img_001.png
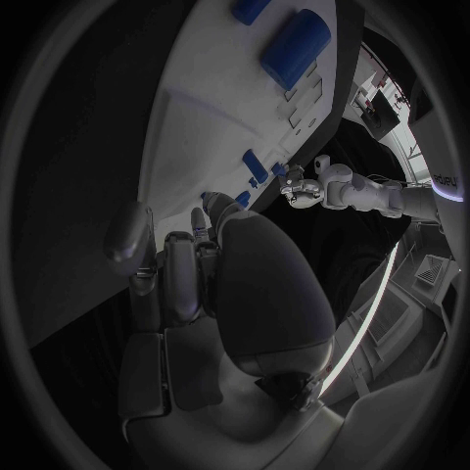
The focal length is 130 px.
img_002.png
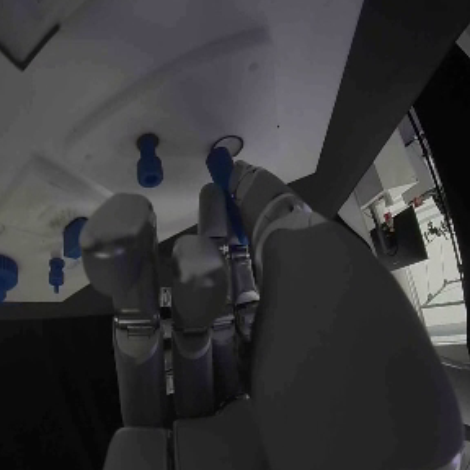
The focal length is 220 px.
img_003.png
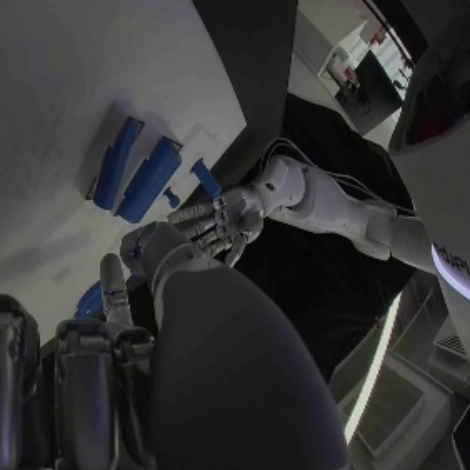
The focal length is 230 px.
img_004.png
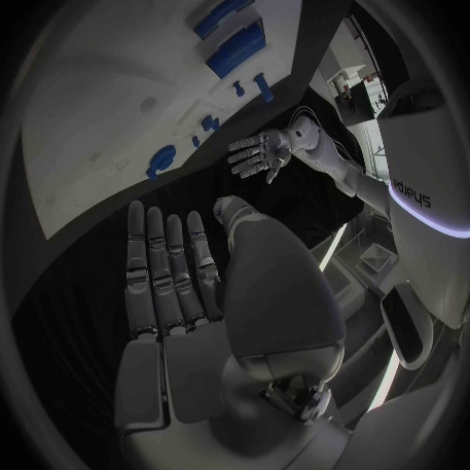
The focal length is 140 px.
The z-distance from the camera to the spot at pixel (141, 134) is 5.4 inches.
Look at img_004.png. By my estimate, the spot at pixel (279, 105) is 18.5 inches from the camera.
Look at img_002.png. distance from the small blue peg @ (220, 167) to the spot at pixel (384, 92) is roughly 5.5 inches
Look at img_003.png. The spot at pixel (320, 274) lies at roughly 53.4 inches from the camera.
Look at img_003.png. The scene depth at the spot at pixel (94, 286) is 11.5 inches.
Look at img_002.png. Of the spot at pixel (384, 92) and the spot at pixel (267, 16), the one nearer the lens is the spot at pixel (267, 16).
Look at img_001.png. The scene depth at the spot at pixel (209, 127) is 3.6 inches.
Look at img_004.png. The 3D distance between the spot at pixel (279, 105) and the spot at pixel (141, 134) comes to 22.0 inches.
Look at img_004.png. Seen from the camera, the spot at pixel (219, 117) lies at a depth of 11.2 inches.
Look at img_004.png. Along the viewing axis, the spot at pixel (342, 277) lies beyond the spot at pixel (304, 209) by 36.9 inches.
